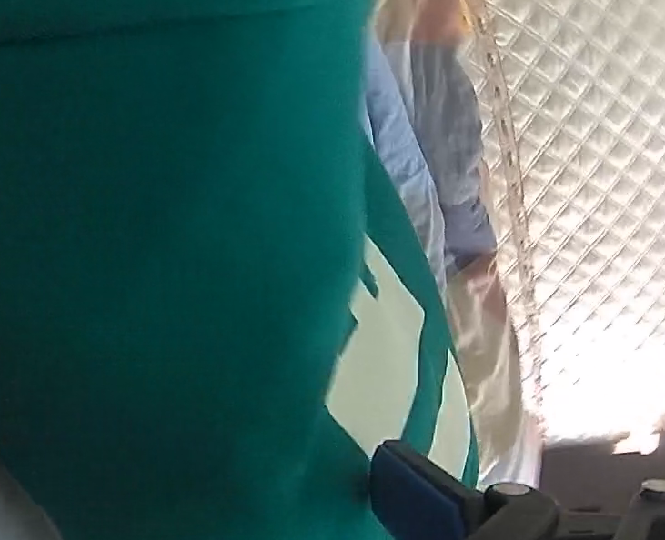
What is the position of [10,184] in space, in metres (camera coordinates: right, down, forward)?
(-0.052, -0.015, 0.103)

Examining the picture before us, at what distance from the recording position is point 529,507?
98 mm

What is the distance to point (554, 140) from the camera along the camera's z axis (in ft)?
3.513

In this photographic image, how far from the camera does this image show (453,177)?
0.672 meters

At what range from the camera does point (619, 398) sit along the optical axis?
1.398 meters

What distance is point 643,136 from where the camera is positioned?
1053mm

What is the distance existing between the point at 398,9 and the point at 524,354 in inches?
34.66

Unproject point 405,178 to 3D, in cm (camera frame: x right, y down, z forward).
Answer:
(6.9, -8.4, 63.8)

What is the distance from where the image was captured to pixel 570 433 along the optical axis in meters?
1.466

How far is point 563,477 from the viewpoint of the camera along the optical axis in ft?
5.254

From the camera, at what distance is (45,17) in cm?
10.0

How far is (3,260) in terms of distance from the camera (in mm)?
104

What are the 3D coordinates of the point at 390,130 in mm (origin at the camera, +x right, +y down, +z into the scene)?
(54, -123, 605)
